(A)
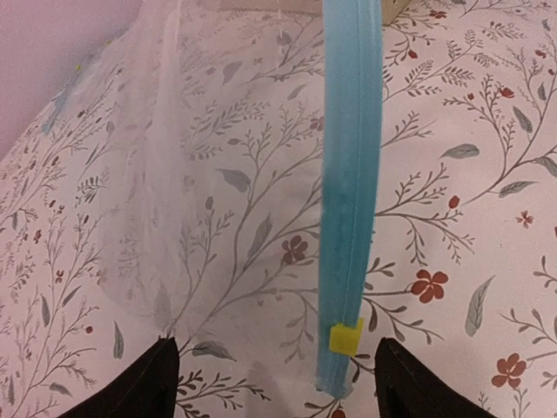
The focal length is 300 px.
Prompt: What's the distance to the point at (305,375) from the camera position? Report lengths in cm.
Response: ~12.7 centimetres.

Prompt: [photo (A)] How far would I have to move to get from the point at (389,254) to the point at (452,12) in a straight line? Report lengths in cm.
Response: ~25.0 centimetres.

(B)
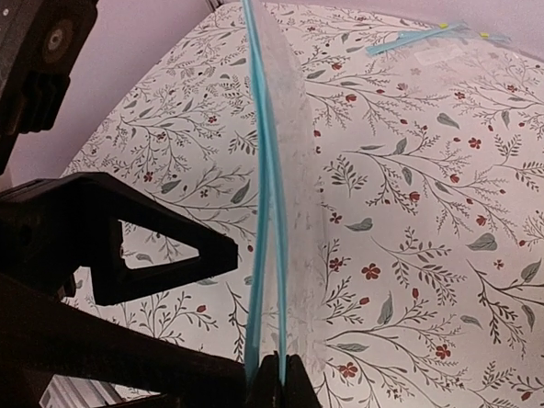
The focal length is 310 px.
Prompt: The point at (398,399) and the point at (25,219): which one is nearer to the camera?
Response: The point at (25,219).

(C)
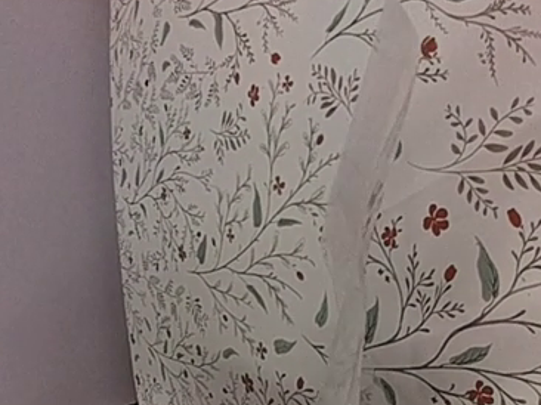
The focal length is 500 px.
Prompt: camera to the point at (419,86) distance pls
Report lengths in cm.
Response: ~26.3 centimetres.

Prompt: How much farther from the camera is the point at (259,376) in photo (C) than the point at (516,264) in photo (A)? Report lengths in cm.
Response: 29.9 centimetres.

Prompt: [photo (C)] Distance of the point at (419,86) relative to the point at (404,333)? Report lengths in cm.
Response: ~14.0 centimetres.

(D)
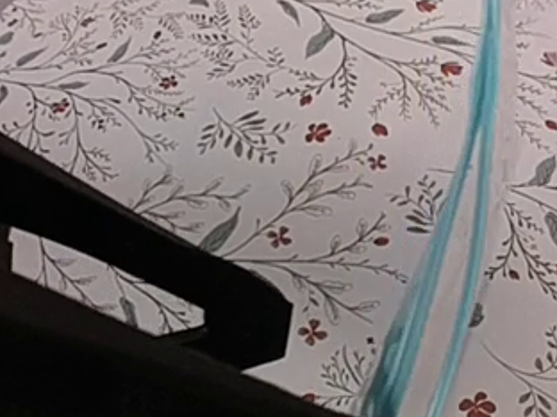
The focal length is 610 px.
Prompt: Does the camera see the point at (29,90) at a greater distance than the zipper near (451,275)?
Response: Yep.

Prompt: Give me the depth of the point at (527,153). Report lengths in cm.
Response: ~35.0 centimetres.

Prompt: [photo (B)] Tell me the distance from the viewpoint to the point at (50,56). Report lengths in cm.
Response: ~7.7 centimetres.

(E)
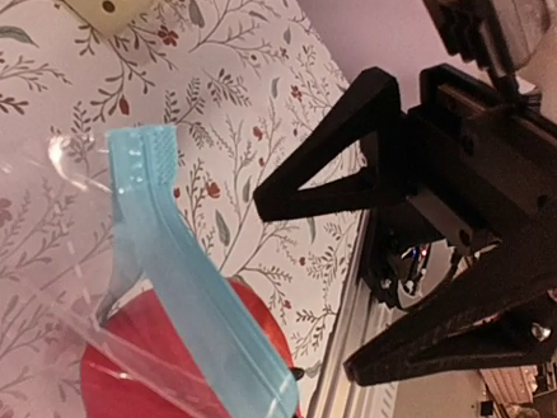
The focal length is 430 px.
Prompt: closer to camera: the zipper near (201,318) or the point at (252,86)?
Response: The zipper near (201,318).

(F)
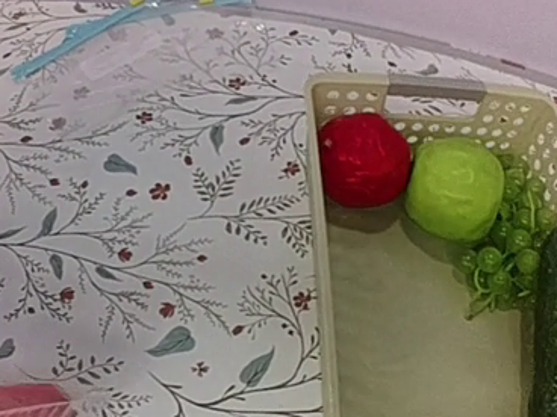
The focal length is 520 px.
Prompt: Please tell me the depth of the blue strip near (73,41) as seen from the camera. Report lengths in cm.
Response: ~48.7 centimetres.

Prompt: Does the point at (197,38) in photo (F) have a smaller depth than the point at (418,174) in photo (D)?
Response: Nope.

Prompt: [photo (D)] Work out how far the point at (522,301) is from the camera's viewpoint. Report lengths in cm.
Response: ~29.8 centimetres.

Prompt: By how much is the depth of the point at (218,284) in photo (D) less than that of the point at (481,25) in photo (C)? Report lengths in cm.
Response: 10.7 centimetres.

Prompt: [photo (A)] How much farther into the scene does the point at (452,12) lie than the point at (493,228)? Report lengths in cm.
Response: ~8.3 centimetres.

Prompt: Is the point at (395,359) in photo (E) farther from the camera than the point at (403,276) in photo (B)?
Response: Nope.

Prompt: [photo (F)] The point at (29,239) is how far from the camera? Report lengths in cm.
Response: ~37.6 centimetres.

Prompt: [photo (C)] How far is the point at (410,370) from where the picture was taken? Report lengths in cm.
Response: ~27.5 centimetres.

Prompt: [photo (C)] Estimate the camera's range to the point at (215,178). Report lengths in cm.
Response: ~46.1 centimetres.

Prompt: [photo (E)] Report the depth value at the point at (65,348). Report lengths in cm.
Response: ~17.1 centimetres.

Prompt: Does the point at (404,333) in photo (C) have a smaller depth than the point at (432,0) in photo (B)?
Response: Yep.

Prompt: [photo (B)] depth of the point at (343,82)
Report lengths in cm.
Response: ~41.3 centimetres.

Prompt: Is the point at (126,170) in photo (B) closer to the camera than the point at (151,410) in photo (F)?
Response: Nope.

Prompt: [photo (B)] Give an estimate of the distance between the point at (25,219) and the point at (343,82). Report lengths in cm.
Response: ~41.7 centimetres.

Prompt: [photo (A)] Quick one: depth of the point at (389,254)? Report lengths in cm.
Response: ~14.2 centimetres.

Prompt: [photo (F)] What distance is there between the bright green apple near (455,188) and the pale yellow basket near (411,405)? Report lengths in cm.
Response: ~15.2 centimetres.

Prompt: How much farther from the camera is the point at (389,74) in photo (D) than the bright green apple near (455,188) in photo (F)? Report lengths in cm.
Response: 6.4 centimetres.

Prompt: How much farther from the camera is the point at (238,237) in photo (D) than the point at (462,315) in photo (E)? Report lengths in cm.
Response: 24.8 centimetres.

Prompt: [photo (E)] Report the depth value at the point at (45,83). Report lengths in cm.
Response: ~19.7 centimetres.

